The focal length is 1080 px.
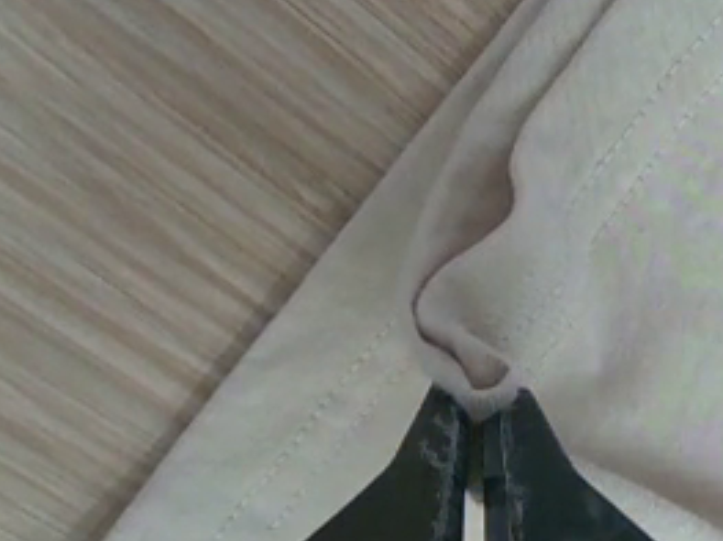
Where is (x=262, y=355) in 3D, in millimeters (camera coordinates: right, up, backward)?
(-15, -14, -176)

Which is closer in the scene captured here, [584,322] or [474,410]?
[474,410]

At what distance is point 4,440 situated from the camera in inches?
7.06

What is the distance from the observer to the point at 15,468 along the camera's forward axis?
18.1 cm

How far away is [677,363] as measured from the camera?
6.97 inches

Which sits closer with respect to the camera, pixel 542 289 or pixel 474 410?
pixel 474 410

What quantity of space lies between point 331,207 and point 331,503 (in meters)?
0.051

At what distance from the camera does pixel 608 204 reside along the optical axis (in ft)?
0.550

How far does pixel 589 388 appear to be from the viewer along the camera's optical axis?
178mm

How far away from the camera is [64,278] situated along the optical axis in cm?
17.2

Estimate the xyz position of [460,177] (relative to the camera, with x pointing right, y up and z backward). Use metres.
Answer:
(0.015, 0.014, -0.165)

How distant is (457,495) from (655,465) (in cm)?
8.8

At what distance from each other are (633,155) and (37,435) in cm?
10.4

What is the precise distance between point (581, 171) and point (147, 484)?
0.087 m

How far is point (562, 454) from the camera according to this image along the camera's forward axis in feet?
0.372

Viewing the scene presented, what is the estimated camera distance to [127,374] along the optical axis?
0.581 ft

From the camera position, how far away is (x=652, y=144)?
0.165 m

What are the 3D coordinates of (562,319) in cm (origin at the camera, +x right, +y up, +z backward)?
(3.3, -0.8, -17.2)

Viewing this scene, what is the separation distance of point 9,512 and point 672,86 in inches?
4.96

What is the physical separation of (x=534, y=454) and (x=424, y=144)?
2.64 inches
